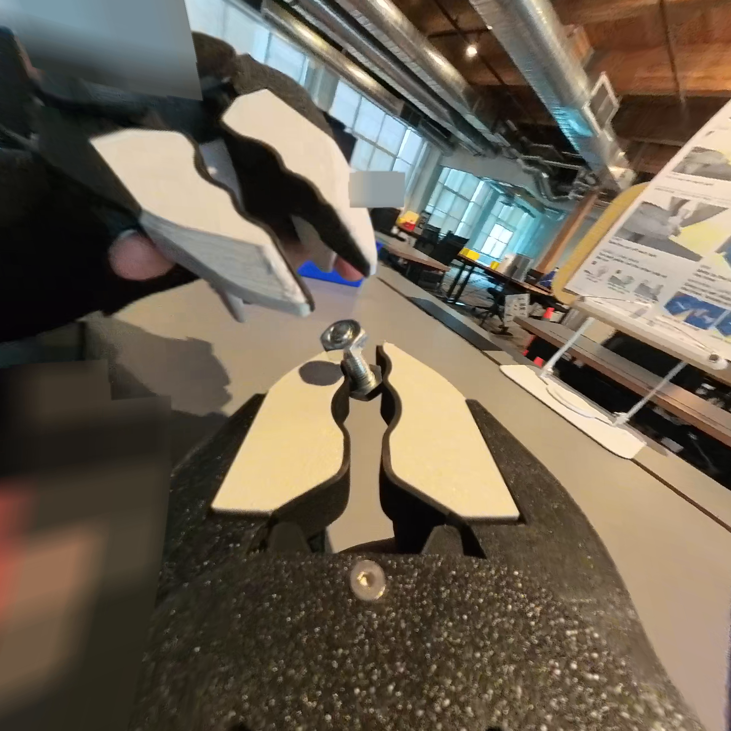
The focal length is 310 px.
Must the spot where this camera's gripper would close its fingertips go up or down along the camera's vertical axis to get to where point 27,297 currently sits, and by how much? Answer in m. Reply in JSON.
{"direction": "up", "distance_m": 0.028}

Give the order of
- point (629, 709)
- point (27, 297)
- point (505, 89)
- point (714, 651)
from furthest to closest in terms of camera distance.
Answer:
point (505, 89) > point (714, 651) > point (27, 297) > point (629, 709)

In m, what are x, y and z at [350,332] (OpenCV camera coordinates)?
(-0.005, -0.010, 0.097)

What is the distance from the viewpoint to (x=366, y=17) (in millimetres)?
3846

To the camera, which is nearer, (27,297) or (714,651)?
(27,297)

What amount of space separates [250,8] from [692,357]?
7100 mm

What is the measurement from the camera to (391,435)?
0.08 meters

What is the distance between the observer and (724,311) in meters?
0.44

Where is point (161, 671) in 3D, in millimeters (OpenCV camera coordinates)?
(-26, 39, 40)

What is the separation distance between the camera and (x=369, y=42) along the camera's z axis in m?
4.53

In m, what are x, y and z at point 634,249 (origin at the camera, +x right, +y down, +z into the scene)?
(0.456, -0.197, 0.520)

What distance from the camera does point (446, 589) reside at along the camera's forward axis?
1.87 inches

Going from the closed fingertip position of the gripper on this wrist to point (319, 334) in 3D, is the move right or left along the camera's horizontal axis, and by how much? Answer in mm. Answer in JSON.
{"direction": "left", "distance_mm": 61}

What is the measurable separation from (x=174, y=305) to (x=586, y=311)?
0.66m

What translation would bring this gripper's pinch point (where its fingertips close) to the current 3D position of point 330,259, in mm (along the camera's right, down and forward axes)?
(-16, -39, 0)

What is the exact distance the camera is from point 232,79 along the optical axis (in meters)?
0.12

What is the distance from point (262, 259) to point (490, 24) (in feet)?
13.34

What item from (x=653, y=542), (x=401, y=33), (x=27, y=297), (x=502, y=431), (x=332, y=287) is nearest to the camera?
(x=502, y=431)

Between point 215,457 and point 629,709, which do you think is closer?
point 629,709

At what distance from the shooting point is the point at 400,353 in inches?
4.40

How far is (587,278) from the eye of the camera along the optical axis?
1.839ft

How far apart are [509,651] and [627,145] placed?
7.37 m

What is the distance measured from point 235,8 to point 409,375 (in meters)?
7.86

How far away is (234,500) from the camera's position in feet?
0.21

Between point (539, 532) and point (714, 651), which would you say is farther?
point (714, 651)

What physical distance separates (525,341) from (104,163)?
5.45m

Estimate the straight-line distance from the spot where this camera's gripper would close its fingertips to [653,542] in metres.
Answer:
0.36
